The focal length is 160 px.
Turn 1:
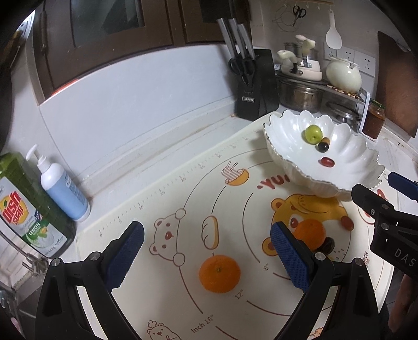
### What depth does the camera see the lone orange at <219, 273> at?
14.9 cm.

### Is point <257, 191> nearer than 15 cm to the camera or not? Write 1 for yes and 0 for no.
0

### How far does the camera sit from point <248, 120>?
47.8 cm.

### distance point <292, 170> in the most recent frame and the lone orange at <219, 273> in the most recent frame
17.2 cm.

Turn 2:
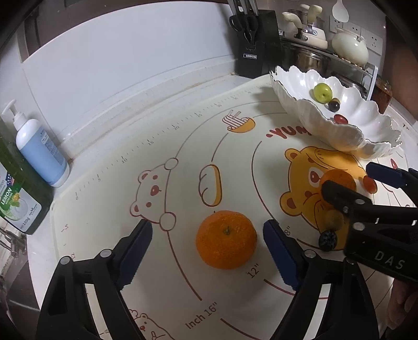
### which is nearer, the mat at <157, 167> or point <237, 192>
Point <237, 192>.

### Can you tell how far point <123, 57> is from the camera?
22.2 cm.

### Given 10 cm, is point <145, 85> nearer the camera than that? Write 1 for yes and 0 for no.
0

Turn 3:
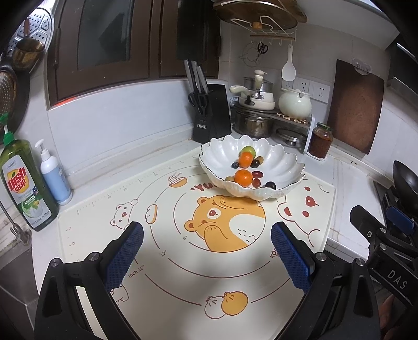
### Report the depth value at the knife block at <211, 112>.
54.9 cm.

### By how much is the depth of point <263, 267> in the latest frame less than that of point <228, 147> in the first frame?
15.0 cm.

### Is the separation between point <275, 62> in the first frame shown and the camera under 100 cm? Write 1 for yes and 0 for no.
1

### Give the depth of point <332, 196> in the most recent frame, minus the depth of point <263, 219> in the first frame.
14.5 cm.

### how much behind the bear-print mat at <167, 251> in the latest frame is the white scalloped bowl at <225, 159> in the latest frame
24.0 cm.

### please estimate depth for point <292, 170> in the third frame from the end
21.4 cm.

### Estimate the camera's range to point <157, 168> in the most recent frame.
47.0 cm.

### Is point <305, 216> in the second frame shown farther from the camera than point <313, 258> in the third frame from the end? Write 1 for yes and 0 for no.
1

